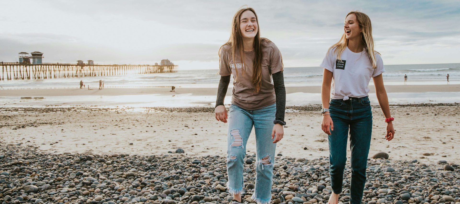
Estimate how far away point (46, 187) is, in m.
4.043
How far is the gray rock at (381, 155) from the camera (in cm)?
552.7
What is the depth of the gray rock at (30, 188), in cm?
396.7
